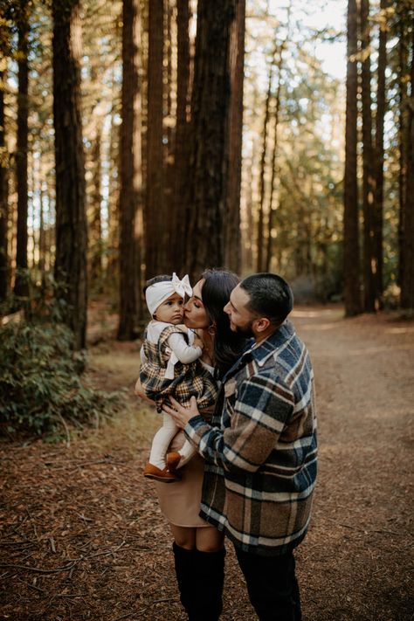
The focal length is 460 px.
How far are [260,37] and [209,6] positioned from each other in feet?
44.8

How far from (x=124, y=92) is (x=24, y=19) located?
6.06 meters

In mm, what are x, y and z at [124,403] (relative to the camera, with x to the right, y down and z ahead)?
(-1196, 1341, 6699)

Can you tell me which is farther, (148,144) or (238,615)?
(148,144)

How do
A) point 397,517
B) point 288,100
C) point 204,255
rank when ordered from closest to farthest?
1. point 397,517
2. point 204,255
3. point 288,100

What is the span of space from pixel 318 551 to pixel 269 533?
1.94 meters

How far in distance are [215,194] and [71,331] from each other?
3341 mm

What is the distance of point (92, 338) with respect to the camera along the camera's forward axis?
12.2 meters

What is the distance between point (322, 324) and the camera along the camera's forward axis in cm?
1719

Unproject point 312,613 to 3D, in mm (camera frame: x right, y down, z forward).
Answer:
(671, 1933, 2949)

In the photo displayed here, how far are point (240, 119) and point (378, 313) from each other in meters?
8.98

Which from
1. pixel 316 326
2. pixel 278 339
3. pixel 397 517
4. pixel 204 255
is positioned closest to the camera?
pixel 278 339

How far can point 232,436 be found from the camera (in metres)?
1.94

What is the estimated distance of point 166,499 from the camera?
243 centimetres

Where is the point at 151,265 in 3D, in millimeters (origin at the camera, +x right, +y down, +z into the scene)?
(-1547, -1267, 12898)

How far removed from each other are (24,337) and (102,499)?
260 cm

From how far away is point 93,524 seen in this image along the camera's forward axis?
12.6 feet

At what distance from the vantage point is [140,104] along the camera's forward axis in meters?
11.6

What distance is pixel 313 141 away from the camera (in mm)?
26422

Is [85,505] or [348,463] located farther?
[348,463]

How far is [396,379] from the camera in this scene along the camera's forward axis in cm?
859

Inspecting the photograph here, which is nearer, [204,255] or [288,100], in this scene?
[204,255]

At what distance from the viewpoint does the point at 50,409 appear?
18.4 feet
